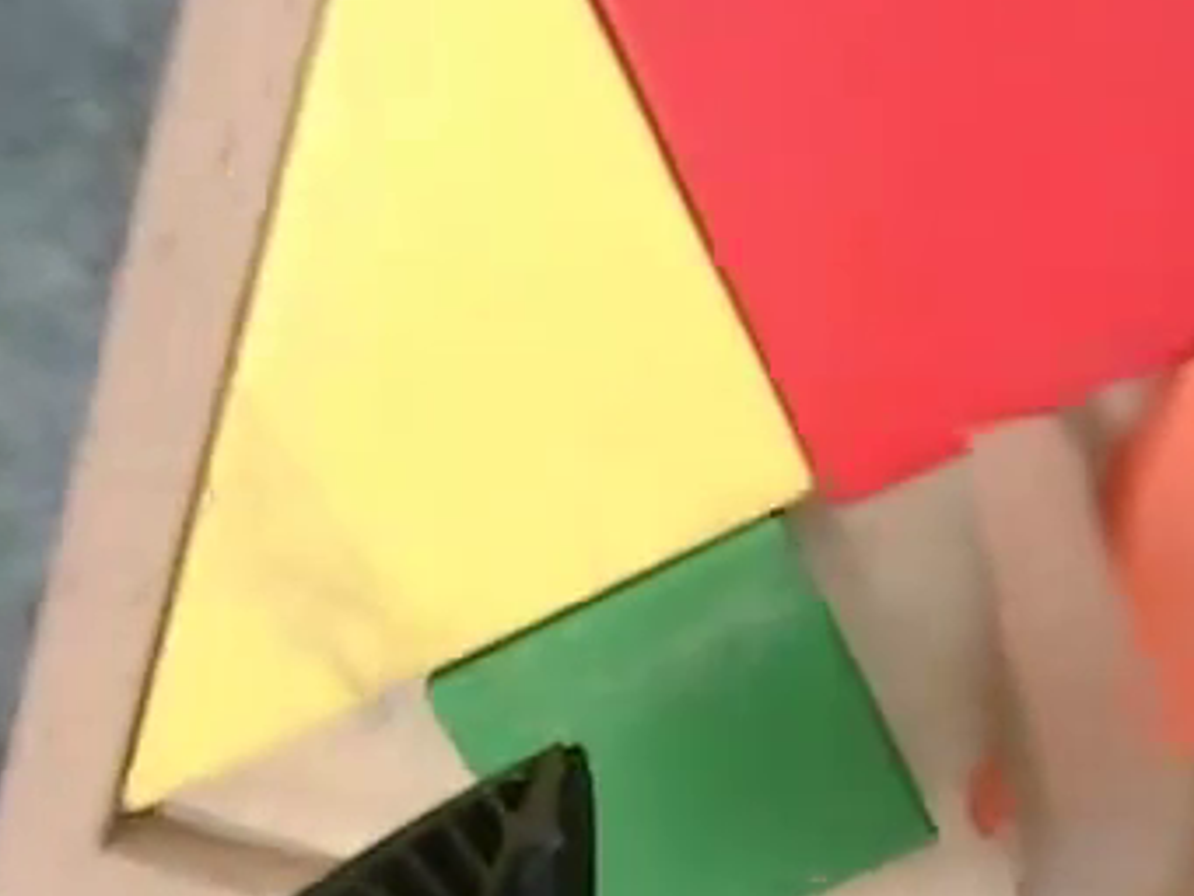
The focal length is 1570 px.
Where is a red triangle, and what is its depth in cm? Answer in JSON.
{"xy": [1013, 127], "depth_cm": 12.6}
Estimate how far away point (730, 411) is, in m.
0.133
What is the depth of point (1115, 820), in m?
0.142
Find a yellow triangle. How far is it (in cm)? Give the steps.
Location: (456, 372)
Edges: (263, 250), (765, 377)
Span in the image = sqrt((765 - 263)**2 + (377 - 250)**2) = 518 px
Physical span ~ 4.2 cm
Distance from the camera = focal length * physical span / span in the image = 1570 * 4.2 / 518 = 12.7 cm
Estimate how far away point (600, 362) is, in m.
0.131
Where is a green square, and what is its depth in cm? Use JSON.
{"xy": [716, 726], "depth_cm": 14.3}
